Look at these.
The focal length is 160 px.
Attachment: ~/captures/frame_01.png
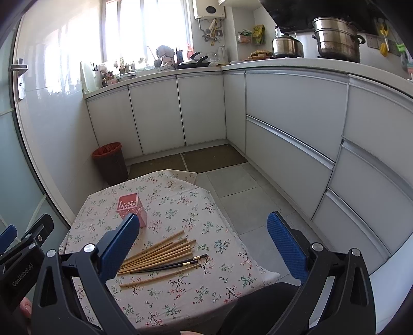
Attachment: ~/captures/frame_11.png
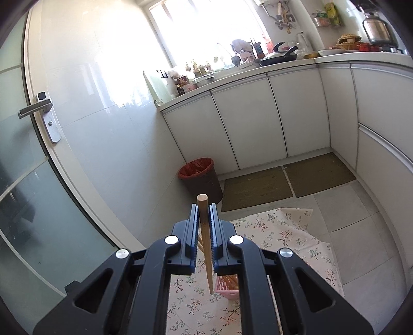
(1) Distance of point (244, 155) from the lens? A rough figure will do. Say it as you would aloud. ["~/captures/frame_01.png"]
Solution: One hundred thirty-four centimetres.
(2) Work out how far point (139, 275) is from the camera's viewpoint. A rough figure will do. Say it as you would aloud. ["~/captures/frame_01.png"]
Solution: Thirty-five centimetres.
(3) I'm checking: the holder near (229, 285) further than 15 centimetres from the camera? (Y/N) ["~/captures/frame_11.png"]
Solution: Y.
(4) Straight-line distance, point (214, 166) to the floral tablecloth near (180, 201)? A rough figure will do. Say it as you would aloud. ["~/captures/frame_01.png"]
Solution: Seventy-three centimetres.
